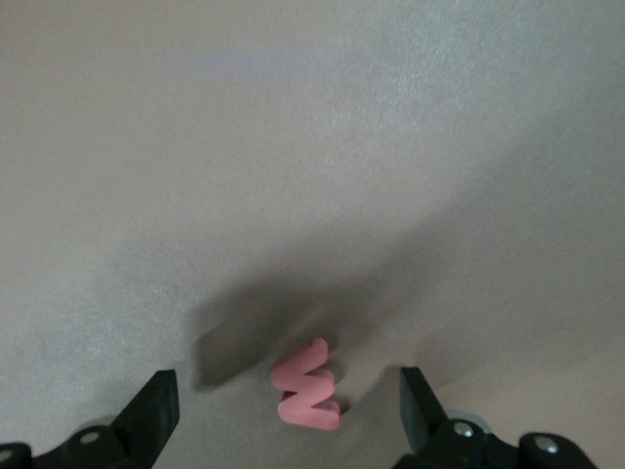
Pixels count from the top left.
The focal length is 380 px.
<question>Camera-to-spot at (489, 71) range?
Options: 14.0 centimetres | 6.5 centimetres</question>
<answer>14.0 centimetres</answer>
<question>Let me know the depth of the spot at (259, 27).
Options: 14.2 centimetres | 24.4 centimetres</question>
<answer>14.2 centimetres</answer>
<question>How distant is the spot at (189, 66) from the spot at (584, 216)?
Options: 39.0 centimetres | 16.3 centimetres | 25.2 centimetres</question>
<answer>16.3 centimetres</answer>
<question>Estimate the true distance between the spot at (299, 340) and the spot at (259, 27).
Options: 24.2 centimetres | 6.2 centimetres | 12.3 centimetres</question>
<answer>12.3 centimetres</answer>
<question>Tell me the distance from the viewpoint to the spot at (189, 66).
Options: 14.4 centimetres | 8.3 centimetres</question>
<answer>14.4 centimetres</answer>
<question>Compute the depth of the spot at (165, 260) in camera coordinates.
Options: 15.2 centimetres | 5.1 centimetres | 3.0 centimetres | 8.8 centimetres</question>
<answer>15.2 centimetres</answer>
